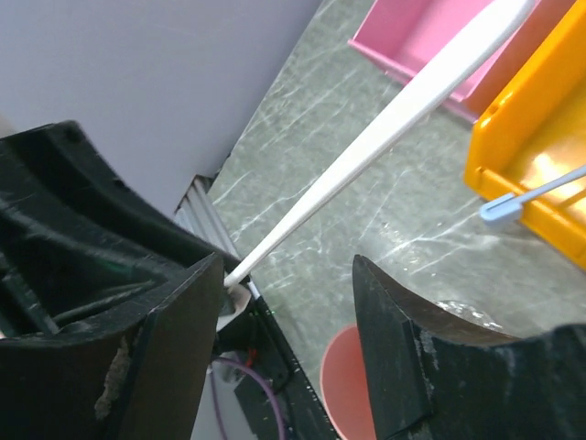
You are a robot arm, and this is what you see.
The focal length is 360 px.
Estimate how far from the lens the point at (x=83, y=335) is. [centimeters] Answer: 6.6cm
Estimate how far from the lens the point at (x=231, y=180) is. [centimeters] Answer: 60.0cm
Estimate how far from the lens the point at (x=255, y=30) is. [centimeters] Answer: 53.4cm
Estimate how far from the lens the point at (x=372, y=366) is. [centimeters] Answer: 10.5cm
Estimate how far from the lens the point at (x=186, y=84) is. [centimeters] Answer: 53.8cm
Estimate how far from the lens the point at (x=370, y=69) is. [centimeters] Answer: 43.8cm
